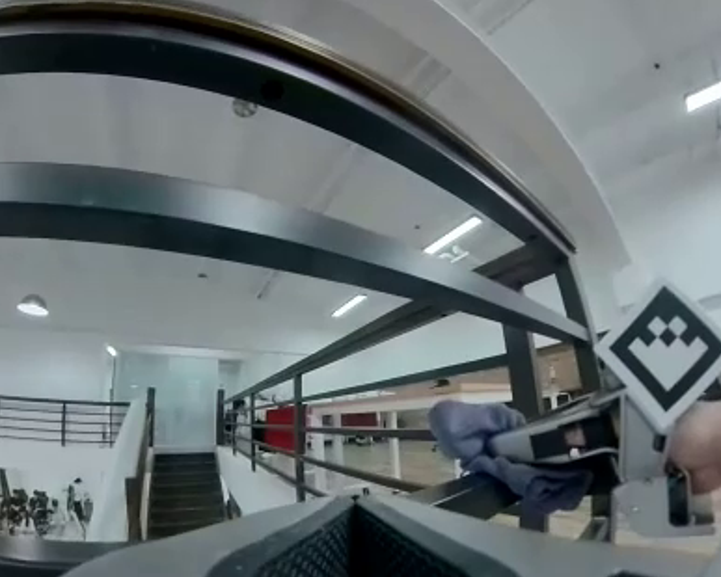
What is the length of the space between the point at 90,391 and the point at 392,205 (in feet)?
23.387

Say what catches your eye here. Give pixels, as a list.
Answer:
- cloth (479, 430)

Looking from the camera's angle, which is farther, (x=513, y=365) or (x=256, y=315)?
(x=256, y=315)

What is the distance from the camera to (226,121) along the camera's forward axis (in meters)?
3.065

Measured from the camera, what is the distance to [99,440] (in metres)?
3.916

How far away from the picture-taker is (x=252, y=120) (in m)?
3.104

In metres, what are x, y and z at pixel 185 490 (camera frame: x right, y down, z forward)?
(-3.091, 3.335, 3.551)

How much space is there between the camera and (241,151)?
348.1 centimetres

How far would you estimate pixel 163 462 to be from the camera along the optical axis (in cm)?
398.5

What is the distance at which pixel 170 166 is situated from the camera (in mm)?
3436

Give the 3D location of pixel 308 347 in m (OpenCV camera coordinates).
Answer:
(-1.341, 1.476, 7.048)

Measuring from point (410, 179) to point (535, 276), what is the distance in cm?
359.2

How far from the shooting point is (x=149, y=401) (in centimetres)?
459.0

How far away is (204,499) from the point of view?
3.485m

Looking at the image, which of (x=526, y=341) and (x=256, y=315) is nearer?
(x=526, y=341)

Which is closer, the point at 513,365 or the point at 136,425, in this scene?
the point at 513,365

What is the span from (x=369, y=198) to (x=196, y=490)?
565.4 centimetres

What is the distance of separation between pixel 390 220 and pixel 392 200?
465mm
